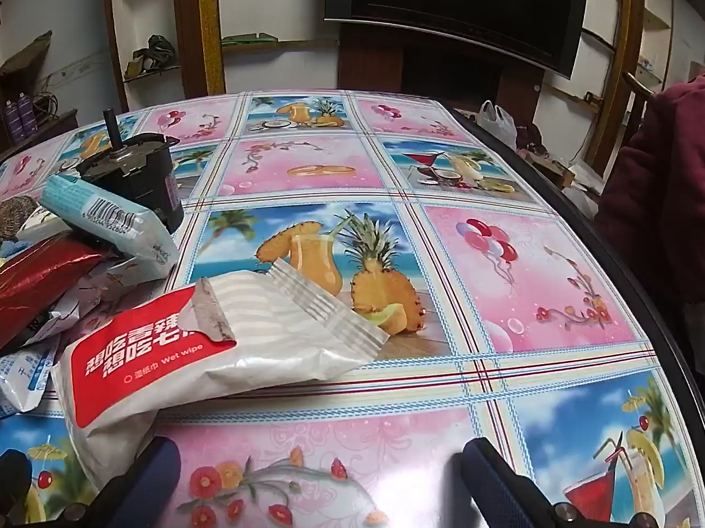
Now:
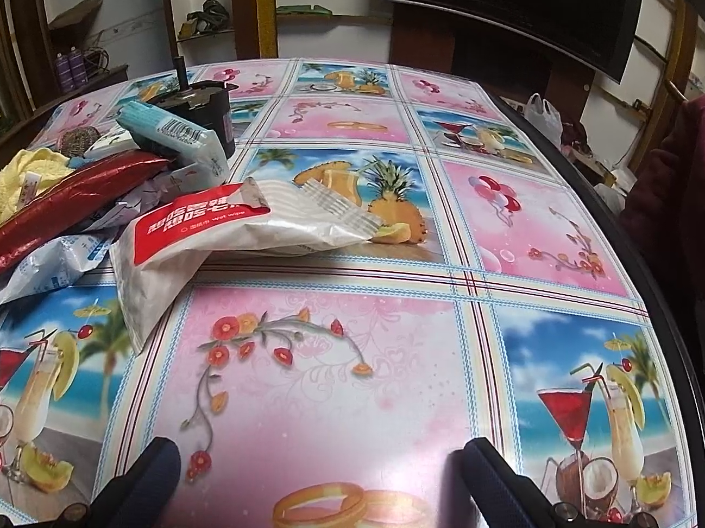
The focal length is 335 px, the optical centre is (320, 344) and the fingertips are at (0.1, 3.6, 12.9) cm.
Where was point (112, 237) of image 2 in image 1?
[54, 350]
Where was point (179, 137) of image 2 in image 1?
[109, 225]
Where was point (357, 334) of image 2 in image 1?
[364, 473]
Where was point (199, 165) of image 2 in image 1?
[139, 258]
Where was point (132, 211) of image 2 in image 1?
[70, 320]
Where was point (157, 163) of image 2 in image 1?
[87, 259]
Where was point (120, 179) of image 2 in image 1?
[47, 284]
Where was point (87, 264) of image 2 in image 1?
[28, 398]
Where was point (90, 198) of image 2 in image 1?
[18, 312]
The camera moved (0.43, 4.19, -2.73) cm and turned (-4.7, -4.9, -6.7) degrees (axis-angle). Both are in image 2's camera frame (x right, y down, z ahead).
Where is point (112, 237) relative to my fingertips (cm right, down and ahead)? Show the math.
In image 1: (54, 350)
Lens distortion: too large to triangulate
Estimated depth ≈ 15.9 cm
Right of the camera ≈ -12.0 cm
Down from the camera ≈ -6.2 cm
Offset = (right, down, depth) - fingertips = (-12.0, -6.2, 15.9) - (0.1, 3.6, 12.9) = (-12.1, -9.8, 3.0) cm
If I closed now, would that point be between the fingertips? no
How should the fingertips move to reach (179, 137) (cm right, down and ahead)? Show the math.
In image 1: (109, 225)
Lens distortion: too large to triangulate
Estimated depth ≈ 14.2 cm
Right of the camera ≈ -7.5 cm
Down from the camera ≈ -11.0 cm
Offset = (right, down, depth) - fingertips = (-7.5, -11.0, 14.2) - (0.1, 3.6, 12.9) = (-7.6, -14.6, 1.3) cm
If I closed now, would that point be between the fingertips? no
